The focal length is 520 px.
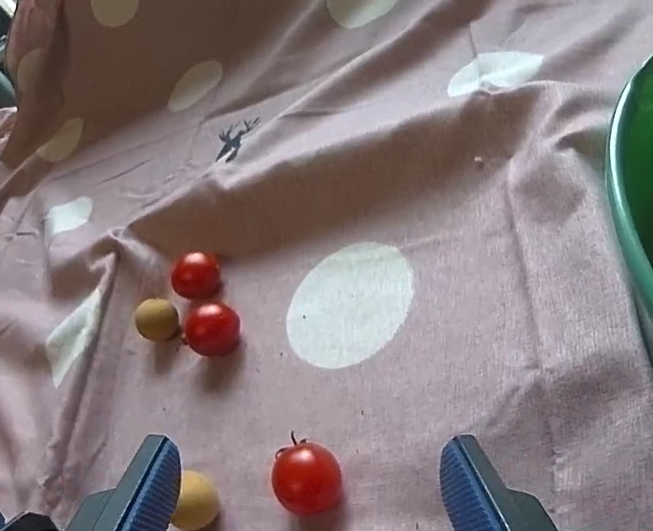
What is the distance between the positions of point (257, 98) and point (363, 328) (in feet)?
0.855

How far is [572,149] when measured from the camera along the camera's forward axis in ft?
0.679

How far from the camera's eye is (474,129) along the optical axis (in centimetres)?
25.3

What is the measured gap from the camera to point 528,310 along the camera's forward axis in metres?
0.187

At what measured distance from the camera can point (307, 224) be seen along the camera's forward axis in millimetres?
292

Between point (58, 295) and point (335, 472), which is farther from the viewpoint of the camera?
point (58, 295)

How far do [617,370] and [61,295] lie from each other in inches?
14.45

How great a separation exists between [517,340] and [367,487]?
81 millimetres

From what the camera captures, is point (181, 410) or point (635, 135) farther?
point (181, 410)

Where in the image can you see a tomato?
(307,478)

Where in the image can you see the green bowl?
(652, 271)

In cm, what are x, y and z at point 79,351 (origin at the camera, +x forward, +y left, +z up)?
(27.8, 14.4, -4.8)

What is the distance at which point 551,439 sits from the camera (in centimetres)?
15.4

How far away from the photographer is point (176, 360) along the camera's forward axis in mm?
284

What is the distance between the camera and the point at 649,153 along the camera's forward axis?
164 mm

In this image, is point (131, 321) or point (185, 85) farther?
point (185, 85)

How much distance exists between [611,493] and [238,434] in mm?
167

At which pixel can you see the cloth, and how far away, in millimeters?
[483,110], 251 millimeters

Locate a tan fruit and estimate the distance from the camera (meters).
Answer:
(154,318), 0.287 meters

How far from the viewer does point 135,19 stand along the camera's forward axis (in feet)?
1.724

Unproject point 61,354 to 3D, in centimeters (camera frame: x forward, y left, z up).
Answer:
(30.5, 17.2, -5.5)
